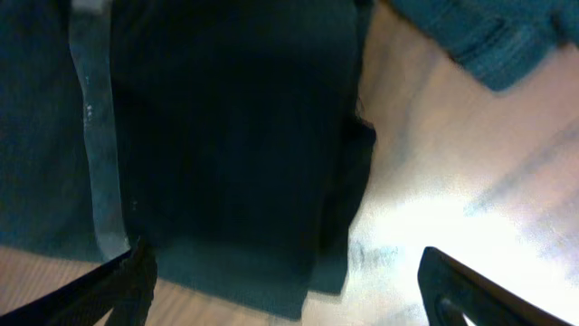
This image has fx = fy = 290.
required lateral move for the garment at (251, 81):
Left.
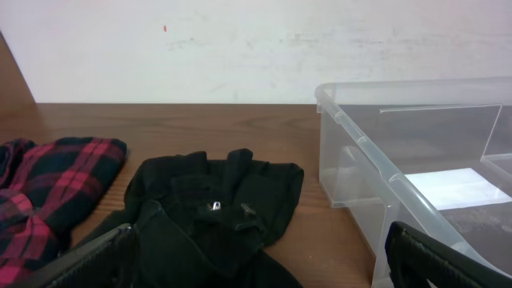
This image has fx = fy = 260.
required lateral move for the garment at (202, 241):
Left.
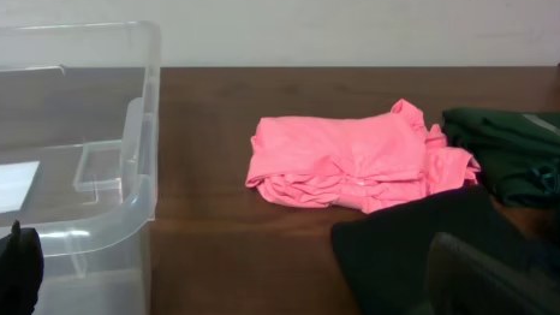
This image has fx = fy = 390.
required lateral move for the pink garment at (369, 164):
Right.
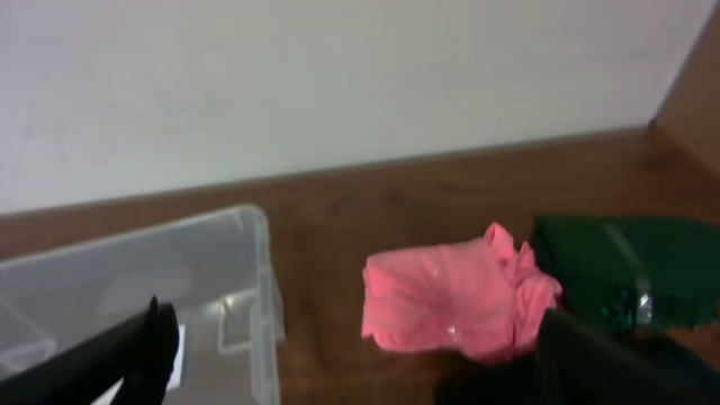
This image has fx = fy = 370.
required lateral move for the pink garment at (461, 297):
Right.
